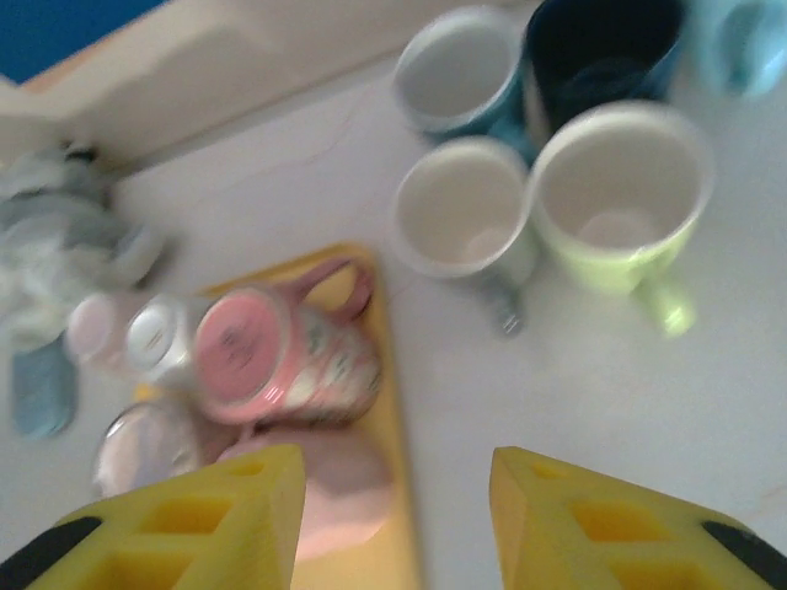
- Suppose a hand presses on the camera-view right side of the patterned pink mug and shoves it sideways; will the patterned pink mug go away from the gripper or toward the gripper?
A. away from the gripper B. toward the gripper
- A. away from the gripper
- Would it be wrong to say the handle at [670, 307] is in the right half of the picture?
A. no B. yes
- A. no
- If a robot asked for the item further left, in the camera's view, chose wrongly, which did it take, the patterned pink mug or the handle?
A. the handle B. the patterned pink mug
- A. the handle
